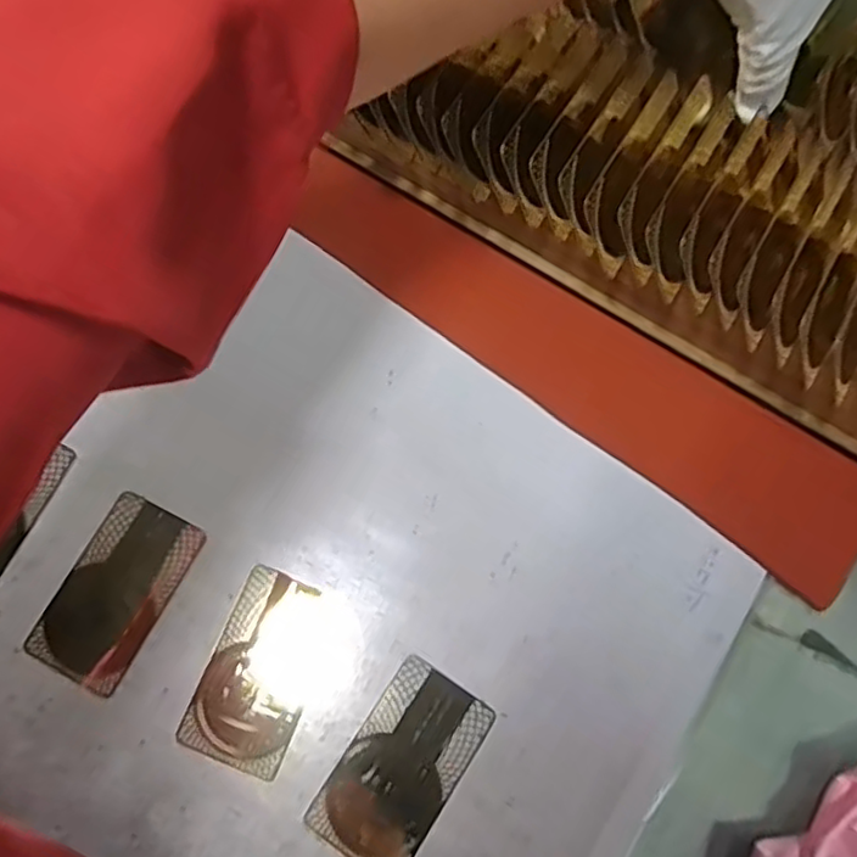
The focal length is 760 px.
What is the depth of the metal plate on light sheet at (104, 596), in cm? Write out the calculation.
Edges: (165, 511), (63, 675)
Actual size ≈ 9.3 cm
Size in the image = √((165 - 63)² + (675 - 511)²) = 193 px
Distance from the camera = focal length × actual size / size in the image = 760 × 9.3 / 193 = 36.6 cm
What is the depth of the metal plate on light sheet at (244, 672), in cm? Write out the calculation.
Edges: (306, 583), (222, 762)
Actual size ≈ 9.2 cm
Size in the image = √((306 - 222)² + (762 - 583)²) = 198 px
Distance from the camera = focal length × actual size / size in the image = 760 × 9.2 / 198 = 35.3 cm
